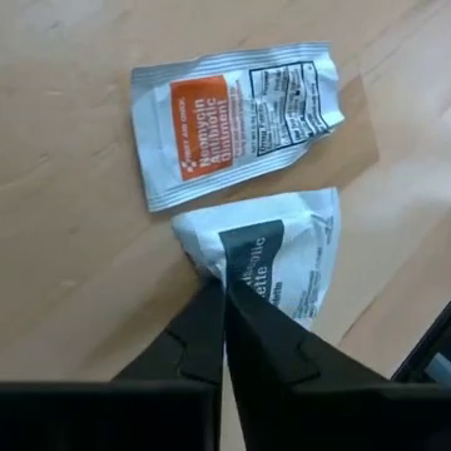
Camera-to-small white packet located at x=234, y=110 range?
about 9.5 centimetres

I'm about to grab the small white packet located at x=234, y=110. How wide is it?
about 3.0 centimetres

